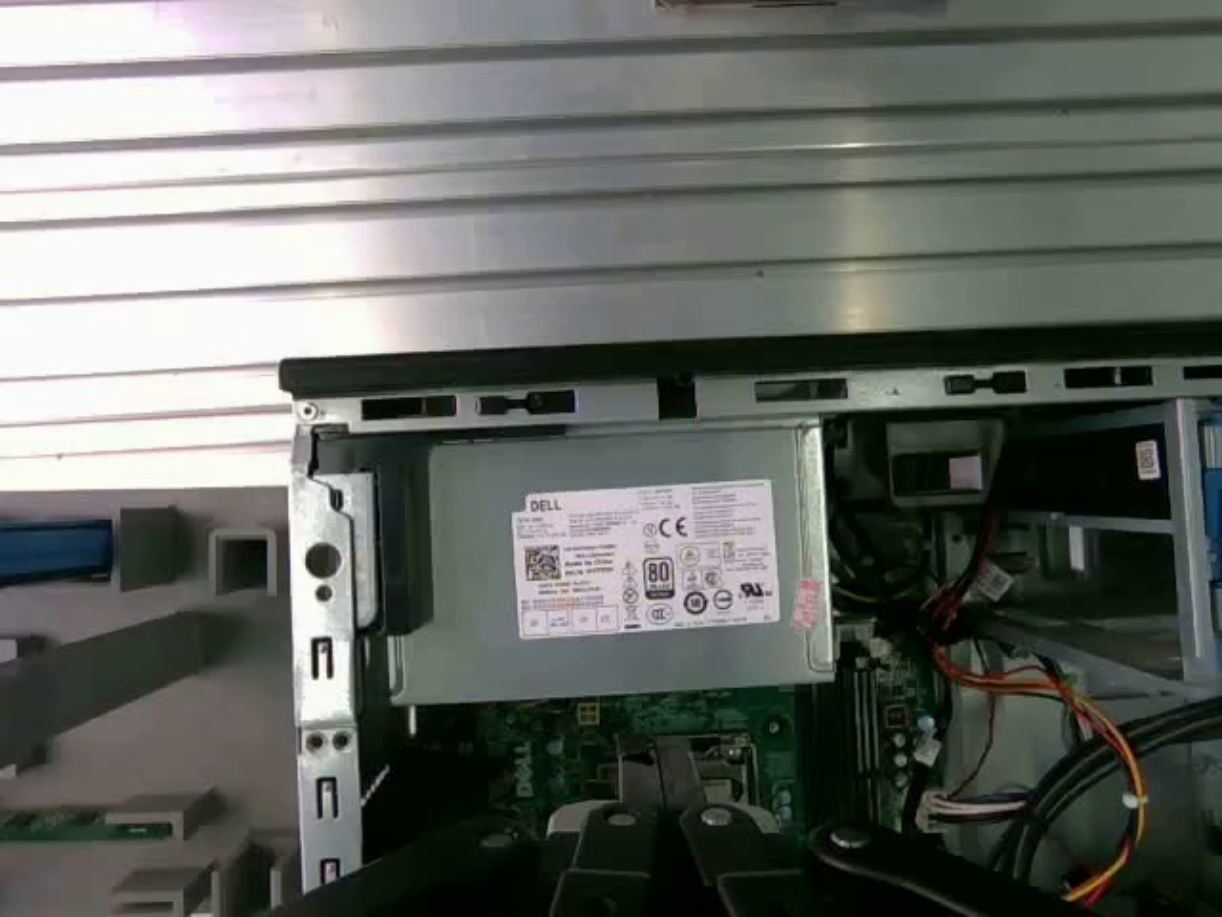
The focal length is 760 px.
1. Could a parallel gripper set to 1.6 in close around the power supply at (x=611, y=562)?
No.
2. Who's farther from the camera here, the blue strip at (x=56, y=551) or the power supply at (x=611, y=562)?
The blue strip is more distant.
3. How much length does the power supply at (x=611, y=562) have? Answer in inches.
around 4.6 in
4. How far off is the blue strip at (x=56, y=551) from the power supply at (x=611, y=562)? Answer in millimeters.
About 237 mm, straight-line.
